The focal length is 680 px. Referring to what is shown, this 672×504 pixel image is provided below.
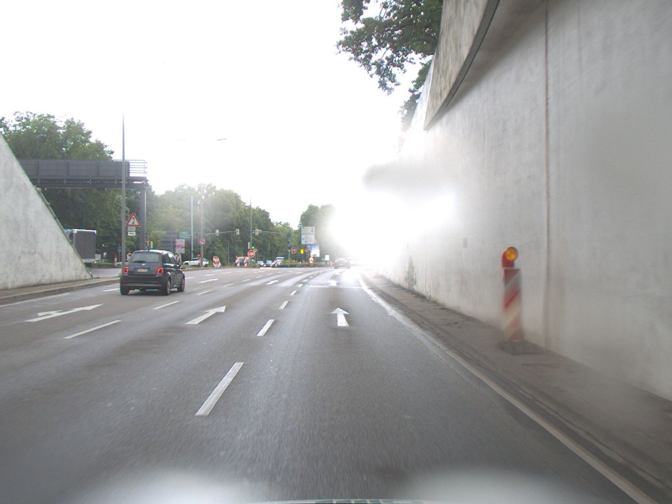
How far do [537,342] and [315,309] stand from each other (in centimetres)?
804

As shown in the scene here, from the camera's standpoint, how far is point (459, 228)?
16.5m

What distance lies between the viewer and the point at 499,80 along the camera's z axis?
43.0 ft

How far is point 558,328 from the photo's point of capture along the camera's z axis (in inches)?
380

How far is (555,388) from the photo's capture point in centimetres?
718

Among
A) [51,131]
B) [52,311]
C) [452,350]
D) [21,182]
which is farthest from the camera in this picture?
[51,131]

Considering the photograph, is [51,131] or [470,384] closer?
[470,384]

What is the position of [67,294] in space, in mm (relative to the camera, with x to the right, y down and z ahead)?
(-8001, 1212, 20221)

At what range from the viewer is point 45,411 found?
6.17 metres

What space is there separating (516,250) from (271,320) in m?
5.59

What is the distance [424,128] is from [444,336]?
11364 millimetres

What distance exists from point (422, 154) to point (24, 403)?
58.5 feet

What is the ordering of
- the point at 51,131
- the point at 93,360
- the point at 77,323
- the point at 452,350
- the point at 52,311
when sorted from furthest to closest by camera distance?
the point at 51,131 > the point at 52,311 > the point at 77,323 > the point at 452,350 > the point at 93,360

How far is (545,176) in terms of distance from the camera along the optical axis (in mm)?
10346

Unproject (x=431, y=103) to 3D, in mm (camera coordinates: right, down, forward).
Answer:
(2844, -4191, 20060)

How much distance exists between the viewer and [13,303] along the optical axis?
16.8m

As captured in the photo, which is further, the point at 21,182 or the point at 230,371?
the point at 21,182

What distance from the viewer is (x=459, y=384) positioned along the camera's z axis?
7985 millimetres

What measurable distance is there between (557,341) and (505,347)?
0.77 m

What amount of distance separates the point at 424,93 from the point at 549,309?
13.8m

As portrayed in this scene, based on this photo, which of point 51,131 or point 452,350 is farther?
point 51,131

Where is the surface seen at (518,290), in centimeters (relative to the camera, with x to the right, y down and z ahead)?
(271, 54, 1007)

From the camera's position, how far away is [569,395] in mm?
6889
